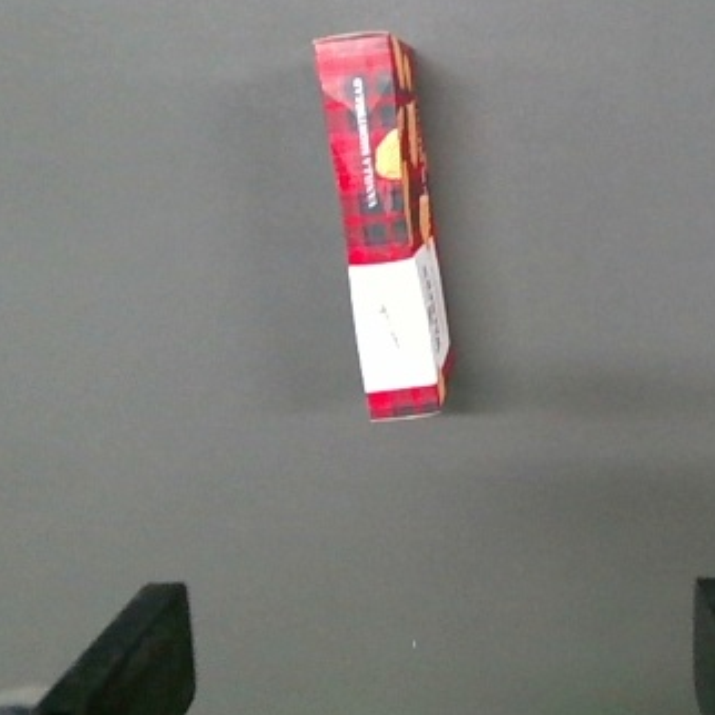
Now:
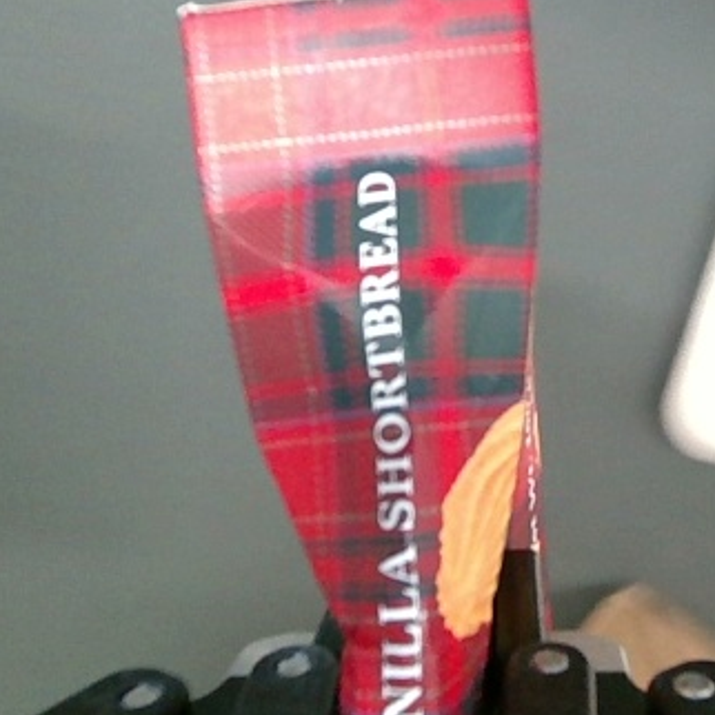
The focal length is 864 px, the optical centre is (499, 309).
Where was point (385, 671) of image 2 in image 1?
moved
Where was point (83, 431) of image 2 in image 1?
[590, 417]
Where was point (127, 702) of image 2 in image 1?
on the gripper
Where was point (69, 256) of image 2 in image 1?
[551, 271]
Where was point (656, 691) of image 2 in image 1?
on the gripper
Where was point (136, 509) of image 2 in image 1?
[646, 471]
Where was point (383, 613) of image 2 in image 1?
moved
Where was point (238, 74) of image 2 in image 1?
moved
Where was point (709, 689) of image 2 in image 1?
on the gripper
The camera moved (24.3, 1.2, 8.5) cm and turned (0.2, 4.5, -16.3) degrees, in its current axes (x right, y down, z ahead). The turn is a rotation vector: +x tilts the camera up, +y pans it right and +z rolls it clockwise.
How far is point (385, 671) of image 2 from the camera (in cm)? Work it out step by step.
Same point in image 1: it moved, so can't triangulate
Estimated depth ~ 10.2 cm
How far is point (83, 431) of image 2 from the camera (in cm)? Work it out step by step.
Same point in image 1: (590, 417)
Lens distortion: small
With the camera's turn undone = (590, 417) rotated by (-0.2, -4.5, 16.3) degrees = (489, 431)
Shift in x = 489 - 83 = 406 px
Pixels from centre = 489 - 499 = -10 px
Depth = (focal length * move right - pixels from centre * move ahead) / shift = (864 * 24.3 - (-10) * 8.5) / 406 = (20995.2 - (-85)) / 406 = 21080.2 / 406 = 51.9 cm
